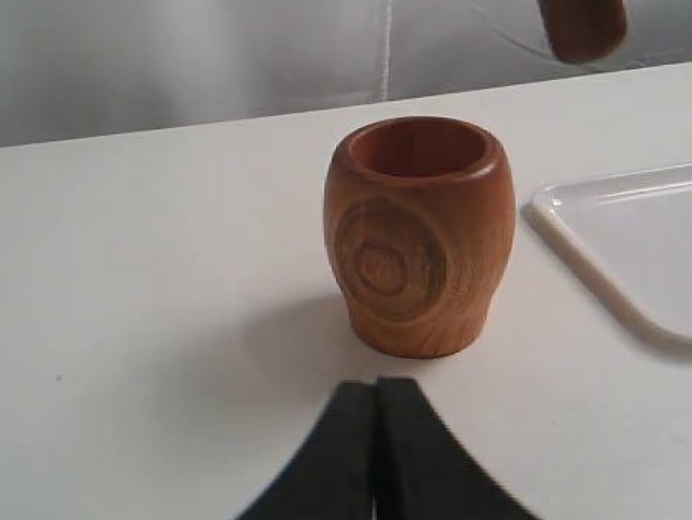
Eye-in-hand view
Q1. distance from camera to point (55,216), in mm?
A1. 547 mm

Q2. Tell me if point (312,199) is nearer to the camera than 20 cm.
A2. no

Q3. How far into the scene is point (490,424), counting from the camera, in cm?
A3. 33.3 cm

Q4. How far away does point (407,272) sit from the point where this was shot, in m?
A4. 0.332 m

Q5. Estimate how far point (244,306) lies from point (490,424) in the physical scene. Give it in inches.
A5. 6.6 in

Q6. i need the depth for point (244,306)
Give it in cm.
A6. 43.5 cm

